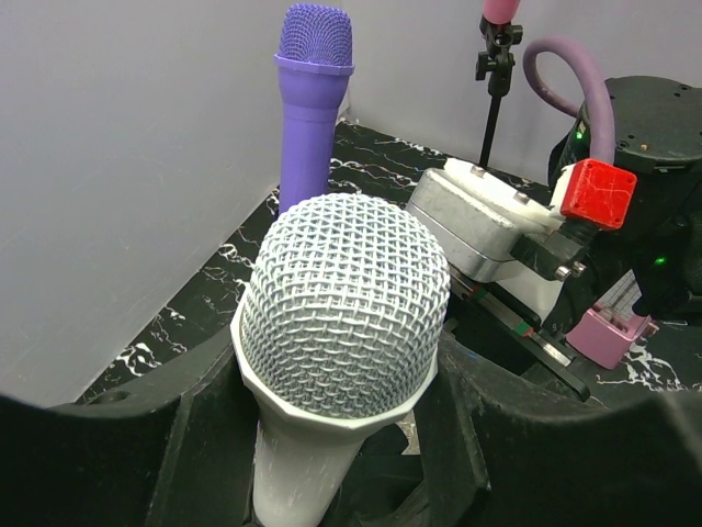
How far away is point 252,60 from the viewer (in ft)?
2.093

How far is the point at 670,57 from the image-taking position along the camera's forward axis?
21.14 inches

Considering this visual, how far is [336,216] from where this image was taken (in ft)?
0.307

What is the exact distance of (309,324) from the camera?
0.279 feet

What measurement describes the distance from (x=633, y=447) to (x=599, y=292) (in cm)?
22.7

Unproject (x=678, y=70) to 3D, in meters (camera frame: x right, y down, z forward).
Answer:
(0.428, -0.250, 0.542)

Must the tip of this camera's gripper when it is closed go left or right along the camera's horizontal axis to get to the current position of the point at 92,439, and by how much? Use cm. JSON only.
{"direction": "left", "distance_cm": 1.7}

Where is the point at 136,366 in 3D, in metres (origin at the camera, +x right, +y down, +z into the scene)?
(-0.293, 0.141, 0.607)

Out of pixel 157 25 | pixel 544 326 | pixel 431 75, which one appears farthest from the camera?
pixel 431 75

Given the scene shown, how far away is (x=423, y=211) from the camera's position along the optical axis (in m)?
0.160

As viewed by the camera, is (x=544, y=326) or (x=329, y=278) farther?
(x=544, y=326)

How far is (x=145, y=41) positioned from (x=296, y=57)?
0.341 m

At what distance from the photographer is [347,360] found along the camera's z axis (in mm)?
86

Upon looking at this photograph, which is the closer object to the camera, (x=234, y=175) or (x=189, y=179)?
(x=189, y=179)

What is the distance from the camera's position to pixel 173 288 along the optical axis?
670 mm

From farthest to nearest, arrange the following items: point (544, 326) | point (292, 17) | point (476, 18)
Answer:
1. point (476, 18)
2. point (292, 17)
3. point (544, 326)

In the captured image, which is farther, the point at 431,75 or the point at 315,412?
the point at 431,75

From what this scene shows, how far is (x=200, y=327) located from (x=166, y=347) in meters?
0.054

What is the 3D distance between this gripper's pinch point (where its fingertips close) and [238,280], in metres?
0.552

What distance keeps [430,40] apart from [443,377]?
0.728 metres

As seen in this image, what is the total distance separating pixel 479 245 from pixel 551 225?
2.3 centimetres

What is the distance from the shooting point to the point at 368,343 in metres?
0.085

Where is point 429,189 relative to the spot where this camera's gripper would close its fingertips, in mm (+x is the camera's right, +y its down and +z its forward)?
(33, -46, 7)

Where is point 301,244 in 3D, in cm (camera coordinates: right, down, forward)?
(-0.9, -0.5, 9.0)

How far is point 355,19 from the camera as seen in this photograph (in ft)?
2.451

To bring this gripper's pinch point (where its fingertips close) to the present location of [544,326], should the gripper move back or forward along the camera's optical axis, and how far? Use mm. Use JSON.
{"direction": "forward", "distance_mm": 59}

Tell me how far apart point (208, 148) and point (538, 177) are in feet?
1.822
